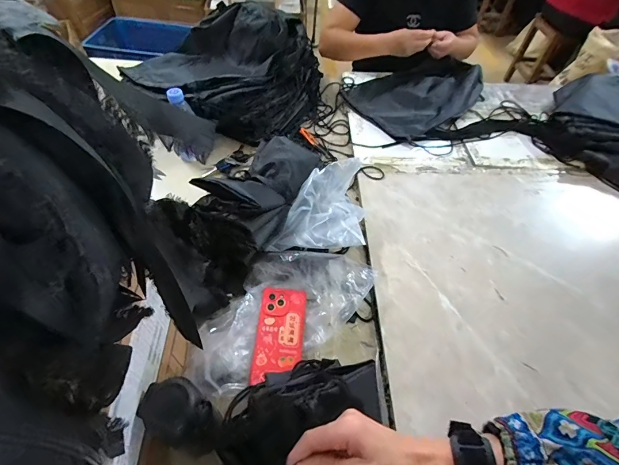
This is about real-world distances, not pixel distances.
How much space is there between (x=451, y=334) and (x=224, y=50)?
0.913 m

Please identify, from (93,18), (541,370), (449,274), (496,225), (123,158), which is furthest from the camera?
(93,18)

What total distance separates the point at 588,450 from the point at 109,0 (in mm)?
2616

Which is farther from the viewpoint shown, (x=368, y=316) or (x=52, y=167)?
(x=368, y=316)

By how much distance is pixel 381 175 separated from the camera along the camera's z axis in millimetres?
788

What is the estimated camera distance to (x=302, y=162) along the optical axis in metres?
0.704

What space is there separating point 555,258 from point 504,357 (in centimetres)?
25.7

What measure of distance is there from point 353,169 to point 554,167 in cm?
54.1

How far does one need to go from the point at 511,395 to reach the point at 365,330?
0.773ft

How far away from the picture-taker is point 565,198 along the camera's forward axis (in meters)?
0.758

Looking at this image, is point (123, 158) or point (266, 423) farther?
point (266, 423)

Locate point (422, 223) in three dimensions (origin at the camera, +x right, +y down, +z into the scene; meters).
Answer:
(0.239, -0.020, 0.714)

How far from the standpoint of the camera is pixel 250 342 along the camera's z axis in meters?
0.551

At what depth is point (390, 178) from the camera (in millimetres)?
787

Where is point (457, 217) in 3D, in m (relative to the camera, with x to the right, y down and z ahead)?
(0.320, -0.032, 0.729)

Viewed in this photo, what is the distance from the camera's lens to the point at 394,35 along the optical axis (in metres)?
0.934

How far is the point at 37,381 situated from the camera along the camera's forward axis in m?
0.160

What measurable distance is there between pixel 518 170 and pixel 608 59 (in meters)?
1.332

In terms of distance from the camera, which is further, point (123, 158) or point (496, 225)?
point (496, 225)

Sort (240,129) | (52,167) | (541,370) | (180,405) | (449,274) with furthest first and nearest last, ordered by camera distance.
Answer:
(240,129), (449,274), (541,370), (180,405), (52,167)

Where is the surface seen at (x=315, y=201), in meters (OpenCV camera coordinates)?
(0.012, -0.060, 0.653)

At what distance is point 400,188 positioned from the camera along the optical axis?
2.523 ft

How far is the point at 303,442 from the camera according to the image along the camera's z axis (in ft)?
1.033
